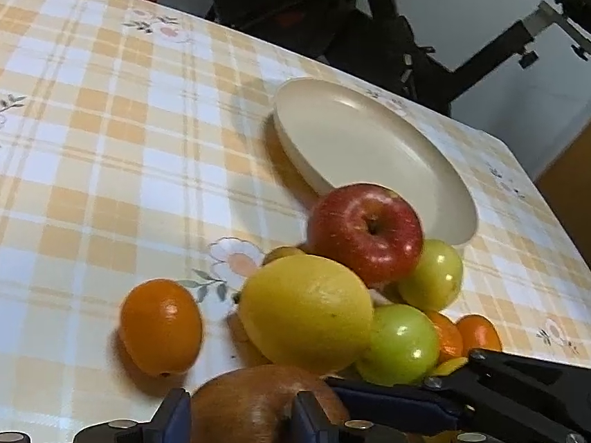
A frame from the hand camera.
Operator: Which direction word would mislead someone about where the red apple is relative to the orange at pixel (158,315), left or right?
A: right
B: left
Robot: B
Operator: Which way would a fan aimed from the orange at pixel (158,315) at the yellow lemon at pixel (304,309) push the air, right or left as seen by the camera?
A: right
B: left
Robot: A
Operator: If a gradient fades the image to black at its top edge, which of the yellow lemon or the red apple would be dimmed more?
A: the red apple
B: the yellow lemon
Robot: A
